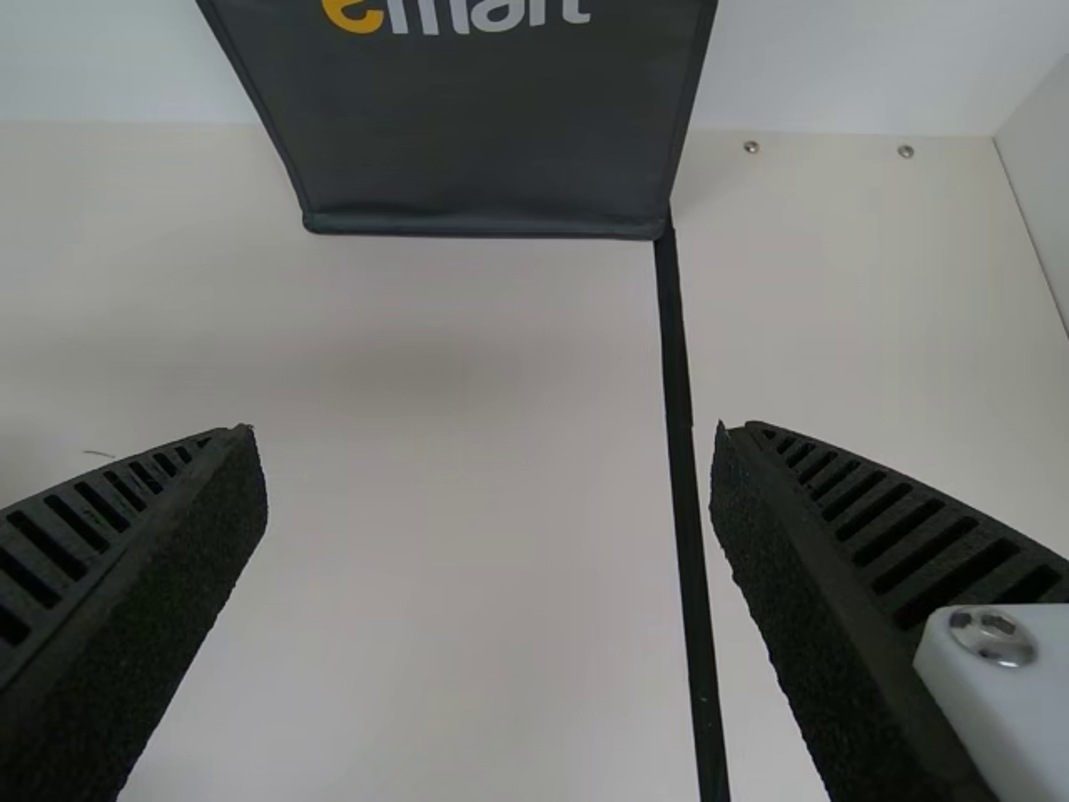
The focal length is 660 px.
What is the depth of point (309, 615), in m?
0.41
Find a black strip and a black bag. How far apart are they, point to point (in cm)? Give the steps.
Black strip: pixel (707, 751), depth ≈ 38.2 cm
Black bag: pixel (465, 117), depth ≈ 43.3 cm
Offset in the image plane ≈ 42.0 cm
Depth offset = 43.3 - 38.2 = 5.1 cm
Distance = √(offset in the image plane² + depth offset²) = √(42.0² + 5.1²) = 42.3 cm
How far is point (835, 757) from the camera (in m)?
0.07
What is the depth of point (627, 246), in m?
0.54
